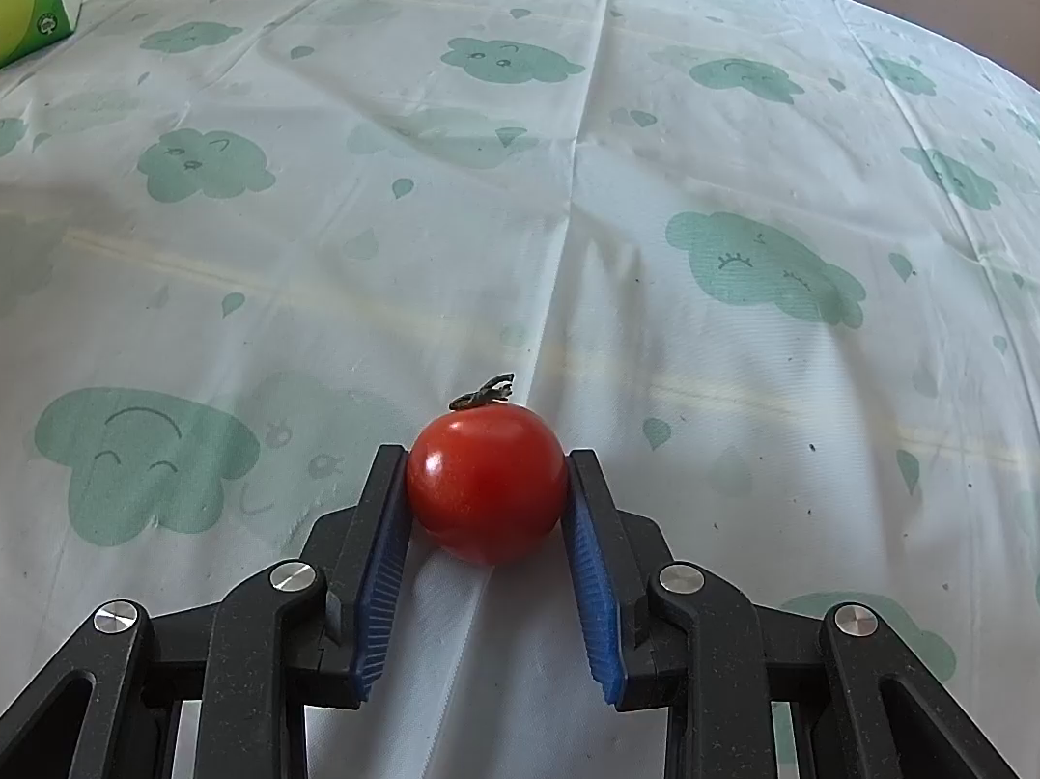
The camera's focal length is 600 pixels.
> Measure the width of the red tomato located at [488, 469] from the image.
about 3.0 cm
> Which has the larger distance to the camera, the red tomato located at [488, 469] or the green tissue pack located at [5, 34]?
the green tissue pack
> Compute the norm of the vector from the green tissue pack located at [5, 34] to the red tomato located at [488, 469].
about 43.1 cm
